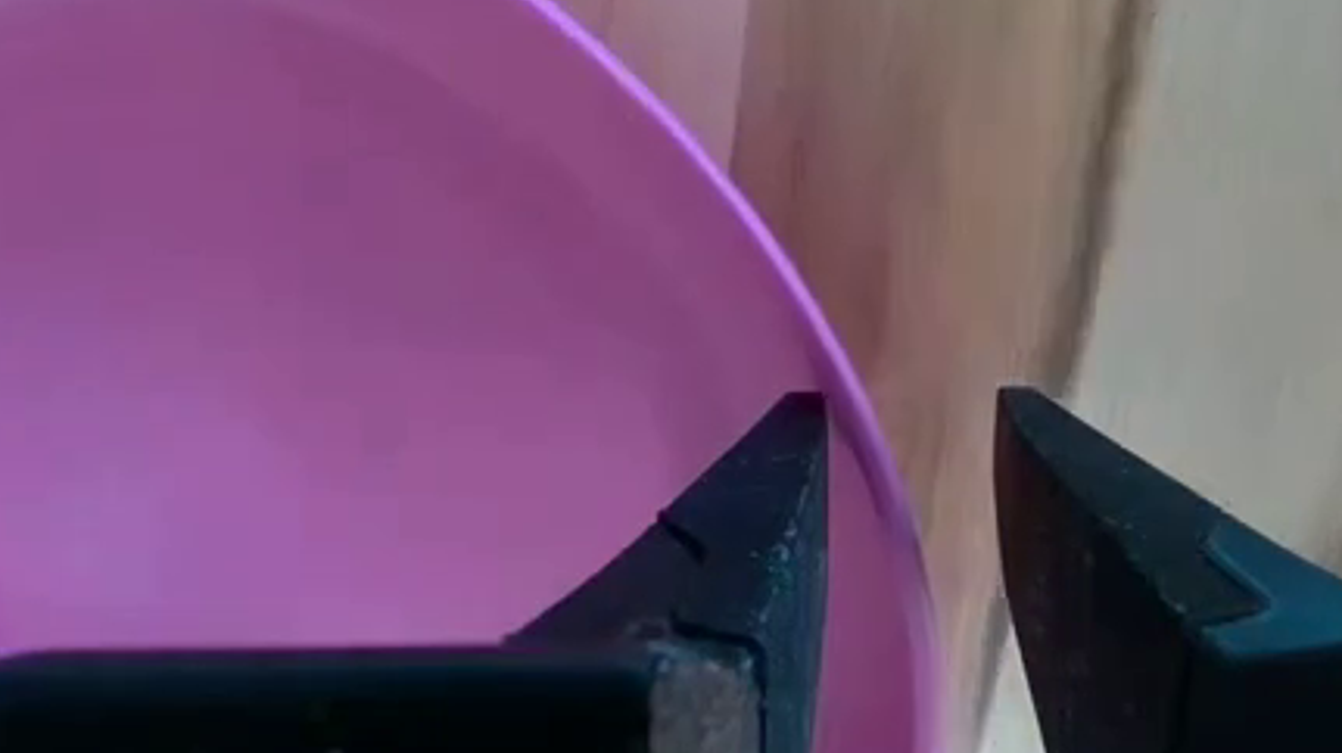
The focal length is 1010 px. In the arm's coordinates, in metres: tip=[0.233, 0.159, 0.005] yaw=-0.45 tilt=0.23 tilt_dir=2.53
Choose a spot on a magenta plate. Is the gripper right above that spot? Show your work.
Magenta plate: at (269, 294)
Going straight down, the gripper lands at: (932, 372)
Gap right in the picture ≈ -0.083 m
Gap up in the picture ≈ 0.008 m
Picture right, in the arm's axes = (cos(yaw), sin(yaw)) = (cos(-0.45), sin(-0.45)) = (0.900, -0.435)
Picture up, in the arm's axes = (-sin(yaw), cos(yaw)) = (0.435, 0.900)
Move = gap right × picture right + gap up × picture up = -0.083 × (0.900, -0.435) + 0.008 × (0.435, 0.900) = (-0.071, 0.043) m
Goal = tip + move = (0.233, 0.159) + (-0.071, 0.043) = (0.162, 0.202) m
Length of the move = √((-0.071)² + 0.043²) = 0.083 m
Lined up (within 0.02 m)? 0.083 ≥ 0.02, so no
